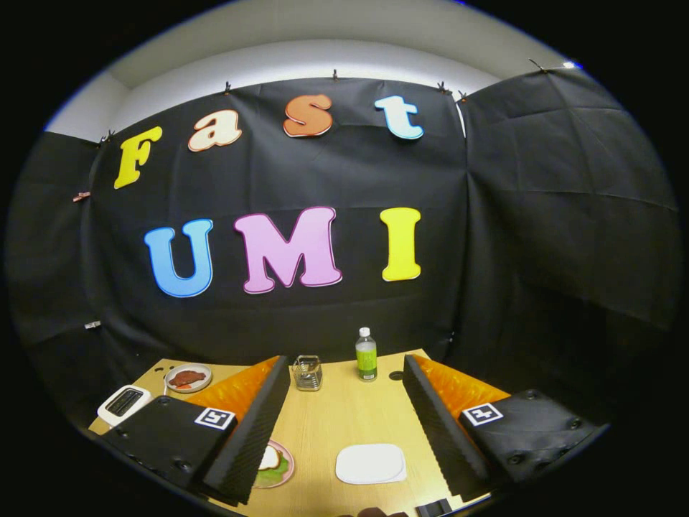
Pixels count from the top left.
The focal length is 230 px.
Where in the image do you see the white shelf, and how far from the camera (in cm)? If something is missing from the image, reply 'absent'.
absent
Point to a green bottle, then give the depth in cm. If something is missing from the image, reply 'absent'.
366,356, 63.0 centimeters
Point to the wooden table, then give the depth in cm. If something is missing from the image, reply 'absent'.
341,417, 48.8 centimeters
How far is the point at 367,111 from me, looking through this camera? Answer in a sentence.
Its depth is about 84.9 centimeters.
